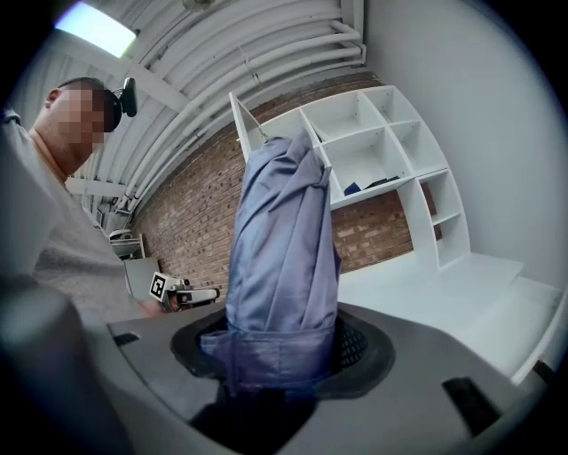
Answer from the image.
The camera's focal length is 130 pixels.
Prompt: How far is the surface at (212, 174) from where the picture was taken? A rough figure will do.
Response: 1194 mm

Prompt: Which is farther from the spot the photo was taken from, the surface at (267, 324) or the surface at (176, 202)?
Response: the surface at (176, 202)

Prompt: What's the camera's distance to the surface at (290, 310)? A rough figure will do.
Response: 65 mm

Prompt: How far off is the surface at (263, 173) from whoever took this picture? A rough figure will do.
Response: 84 mm

